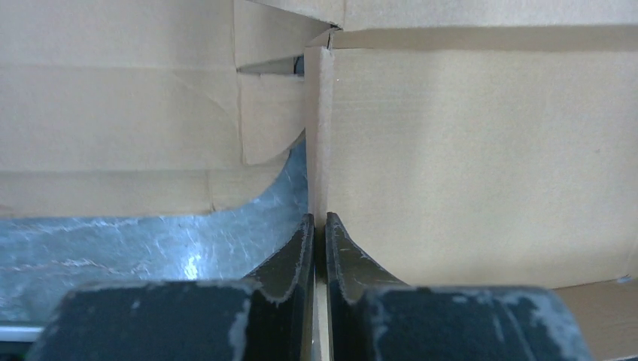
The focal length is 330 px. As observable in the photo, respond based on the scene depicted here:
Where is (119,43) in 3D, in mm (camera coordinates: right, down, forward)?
(-118, -79, 185)

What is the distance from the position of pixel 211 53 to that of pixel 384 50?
0.10m

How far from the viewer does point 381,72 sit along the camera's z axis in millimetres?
174

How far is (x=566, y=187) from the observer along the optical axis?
0.23 metres

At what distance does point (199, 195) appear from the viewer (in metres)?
0.21

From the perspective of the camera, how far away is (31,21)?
0.18m

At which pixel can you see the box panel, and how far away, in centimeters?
(466, 150), 19.7 centimeters

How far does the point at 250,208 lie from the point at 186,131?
6.5 cm

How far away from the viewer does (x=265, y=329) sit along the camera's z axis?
0.04m

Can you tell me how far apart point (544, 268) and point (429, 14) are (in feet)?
0.69

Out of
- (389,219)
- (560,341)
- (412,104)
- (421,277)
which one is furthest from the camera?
(421,277)

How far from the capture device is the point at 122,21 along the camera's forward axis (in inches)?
7.23

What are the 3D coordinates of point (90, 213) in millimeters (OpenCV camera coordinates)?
(-146, 20, 202)

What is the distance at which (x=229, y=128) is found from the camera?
20.2 cm

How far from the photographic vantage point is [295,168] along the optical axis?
0.733ft

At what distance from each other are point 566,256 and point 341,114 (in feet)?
0.70

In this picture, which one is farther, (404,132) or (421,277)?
(421,277)

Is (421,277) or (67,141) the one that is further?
(421,277)
